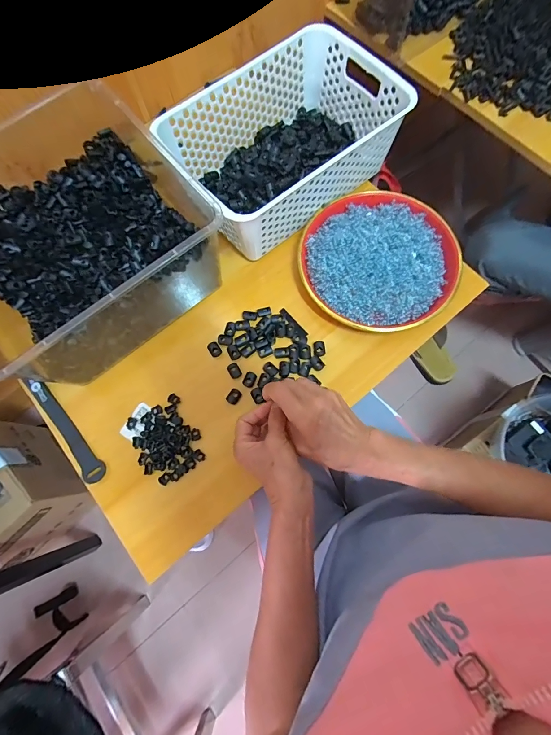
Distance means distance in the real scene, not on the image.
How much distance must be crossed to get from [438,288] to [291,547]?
1.242 feet

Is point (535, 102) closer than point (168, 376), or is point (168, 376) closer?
point (168, 376)

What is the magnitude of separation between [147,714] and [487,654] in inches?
39.09

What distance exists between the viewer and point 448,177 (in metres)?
0.90

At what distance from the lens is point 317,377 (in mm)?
453

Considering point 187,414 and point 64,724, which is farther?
point 64,724

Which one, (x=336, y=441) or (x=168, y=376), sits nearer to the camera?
(x=336, y=441)

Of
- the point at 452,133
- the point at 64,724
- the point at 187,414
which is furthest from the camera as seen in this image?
the point at 452,133

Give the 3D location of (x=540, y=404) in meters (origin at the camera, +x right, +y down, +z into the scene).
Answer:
(0.566, 0.078, 0.717)

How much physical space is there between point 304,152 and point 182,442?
0.47 metres

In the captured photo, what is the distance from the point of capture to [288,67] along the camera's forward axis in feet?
1.64

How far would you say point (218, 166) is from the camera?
21.25 inches

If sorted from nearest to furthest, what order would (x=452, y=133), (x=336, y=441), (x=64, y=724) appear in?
(x=336, y=441), (x=64, y=724), (x=452, y=133)

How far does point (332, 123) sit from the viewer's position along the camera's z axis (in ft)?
1.84

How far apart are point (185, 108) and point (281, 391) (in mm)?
408

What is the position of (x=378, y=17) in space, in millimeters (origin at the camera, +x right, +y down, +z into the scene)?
(190, -646, 620)

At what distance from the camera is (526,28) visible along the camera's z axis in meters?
0.60

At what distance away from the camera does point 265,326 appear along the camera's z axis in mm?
472

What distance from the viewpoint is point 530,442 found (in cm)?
65.0

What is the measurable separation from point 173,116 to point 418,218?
1.201 ft

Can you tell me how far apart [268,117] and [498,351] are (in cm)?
83.5

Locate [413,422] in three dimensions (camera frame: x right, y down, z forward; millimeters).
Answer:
(384, 153, 935)

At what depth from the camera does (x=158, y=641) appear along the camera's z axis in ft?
2.70
